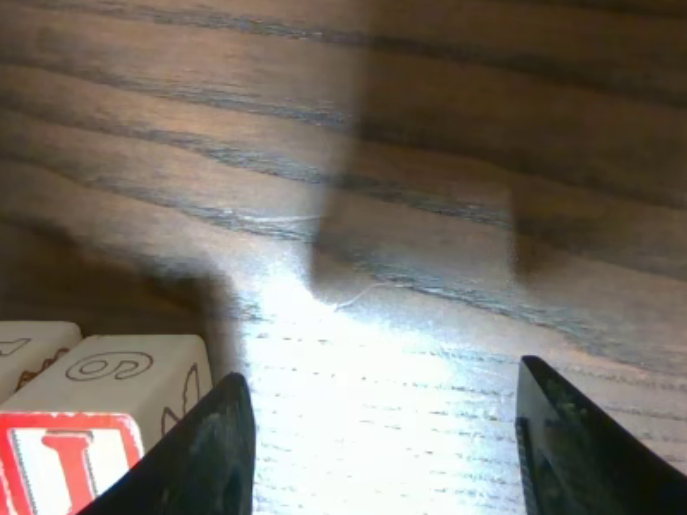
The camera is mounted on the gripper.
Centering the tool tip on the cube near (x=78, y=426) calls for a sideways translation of 5.2 cm to the left.
